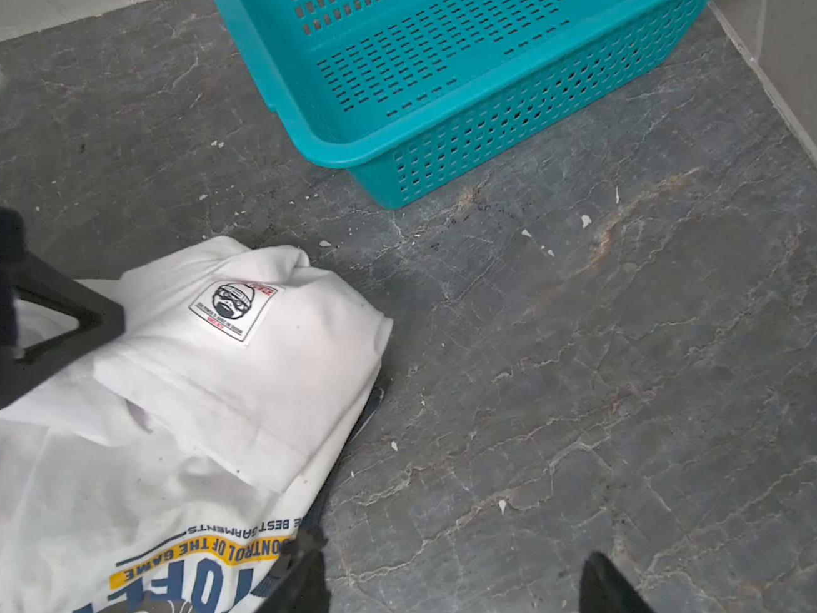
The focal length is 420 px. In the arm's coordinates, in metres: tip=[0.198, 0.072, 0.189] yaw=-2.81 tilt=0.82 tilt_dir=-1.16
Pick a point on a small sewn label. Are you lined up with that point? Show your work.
Small sewn label: pixel (232, 302)
Spot straight below the gripper: (479, 521)
Offset right in the image ≈ -0.130 m
Offset up in the image ≈ 0.108 m
Image right, in the arm's axes = (cos(yaw), sin(yaw)) = (cos(-2.81), sin(-2.81)) = (-0.946, -0.326)
Image up, in the arm's axes = (-sin(yaw), cos(yaw)) = (0.326, -0.946)
Move = offset right * image right + offset up * image up = -0.130 * (-0.946, -0.326) + 0.108 * (0.326, -0.946) = (0.158, -0.060) m
Target = tip + move = (0.198, 0.072) + (0.158, -0.060) = (0.356, 0.012) m
Length of the move = sqrt(0.158^2 + (-0.060)^2) = 0.169 m
Lined up (within 0.02 m)? 0.169 >= 0.02, so no
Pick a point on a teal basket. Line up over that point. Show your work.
Teal basket: pixel (416, 59)
Spot straight below the gripper: (479, 521)
Offset right in the image ≈ -0.051 m
Offset up in the image ≈ 0.372 m
Image right, in the arm's axes = (cos(yaw), sin(yaw)) = (cos(-2.81), sin(-2.81)) = (-0.946, -0.326)
Image up, in the arm's axes = (-sin(yaw), cos(yaw)) = (0.326, -0.946)
Move = offset right * image right + offset up * image up = -0.051 * (-0.946, -0.326) + 0.372 * (0.326, -0.946) = (0.170, -0.335) m
Target = tip + move = (0.198, 0.072) + (0.170, -0.335) = (0.368, -0.263) m
Length of the move = sqrt(0.170^2 + (-0.335)^2) = 0.376 m
Lined up to begin with (within 0.02 m)? 0.376 >= 0.02, so no
